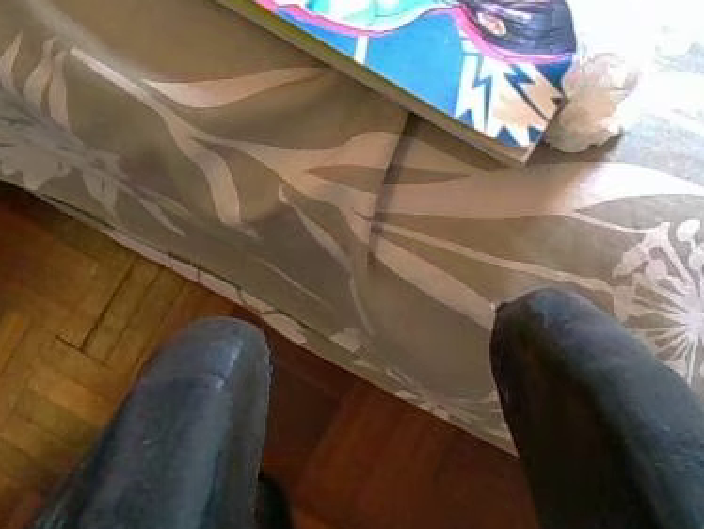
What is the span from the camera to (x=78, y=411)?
2.304ft

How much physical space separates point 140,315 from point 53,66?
43.0cm

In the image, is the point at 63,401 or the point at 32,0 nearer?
the point at 32,0

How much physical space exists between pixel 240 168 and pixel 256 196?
0.53 inches

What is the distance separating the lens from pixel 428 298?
0.320 m

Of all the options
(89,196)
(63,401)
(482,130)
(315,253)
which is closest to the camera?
(482,130)

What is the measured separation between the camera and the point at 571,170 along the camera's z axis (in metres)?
0.282

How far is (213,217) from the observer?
32.5cm

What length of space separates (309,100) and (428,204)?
60 mm

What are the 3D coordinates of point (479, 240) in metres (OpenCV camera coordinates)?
(0.050, -0.009, 0.297)

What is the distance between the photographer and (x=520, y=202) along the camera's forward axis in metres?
0.287

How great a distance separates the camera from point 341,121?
28.7 centimetres

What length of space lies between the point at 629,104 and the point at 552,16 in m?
0.045

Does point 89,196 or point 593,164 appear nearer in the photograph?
point 593,164

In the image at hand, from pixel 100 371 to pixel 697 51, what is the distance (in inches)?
23.01

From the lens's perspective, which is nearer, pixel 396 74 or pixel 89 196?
pixel 396 74

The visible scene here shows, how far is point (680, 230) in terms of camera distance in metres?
0.280

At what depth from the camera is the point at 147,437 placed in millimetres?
66

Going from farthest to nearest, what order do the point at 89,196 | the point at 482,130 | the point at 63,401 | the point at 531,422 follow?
the point at 63,401
the point at 89,196
the point at 482,130
the point at 531,422

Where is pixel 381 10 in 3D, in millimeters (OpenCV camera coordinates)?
(10, -88, 266)

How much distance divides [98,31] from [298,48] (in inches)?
3.09

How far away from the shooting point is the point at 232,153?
11.86 inches

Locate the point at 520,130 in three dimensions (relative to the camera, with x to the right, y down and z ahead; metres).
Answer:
(0.058, -0.046, 0.262)
